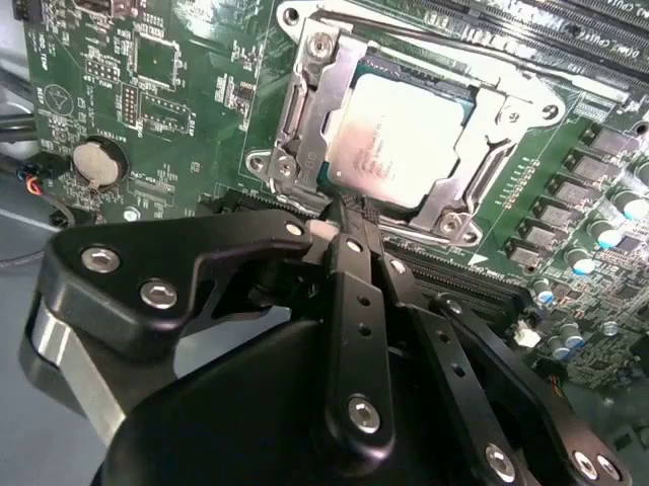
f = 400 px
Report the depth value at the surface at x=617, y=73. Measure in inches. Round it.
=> 5
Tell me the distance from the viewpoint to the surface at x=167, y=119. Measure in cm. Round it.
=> 16
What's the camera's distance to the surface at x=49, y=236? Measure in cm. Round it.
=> 19
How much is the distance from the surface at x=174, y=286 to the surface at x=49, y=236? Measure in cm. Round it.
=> 15
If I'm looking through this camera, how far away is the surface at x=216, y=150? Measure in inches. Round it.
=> 6
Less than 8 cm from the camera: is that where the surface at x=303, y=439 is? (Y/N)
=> Y
